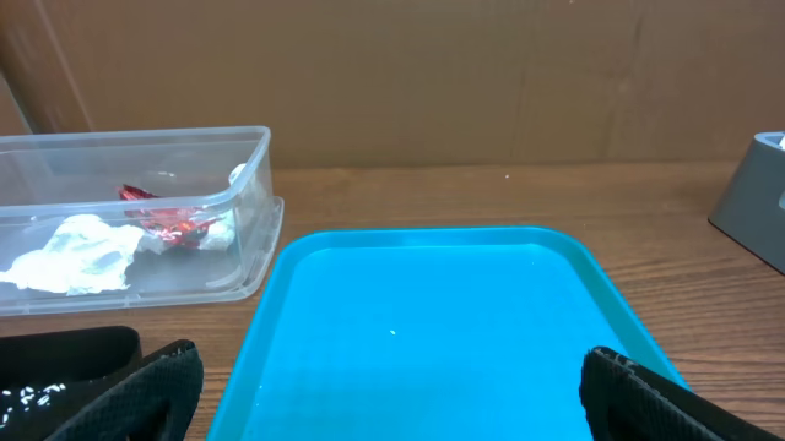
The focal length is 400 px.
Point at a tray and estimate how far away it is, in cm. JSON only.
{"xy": [412, 317], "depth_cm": 33.3}
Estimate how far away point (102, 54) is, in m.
0.537
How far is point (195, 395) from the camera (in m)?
0.093
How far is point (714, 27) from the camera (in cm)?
52.1
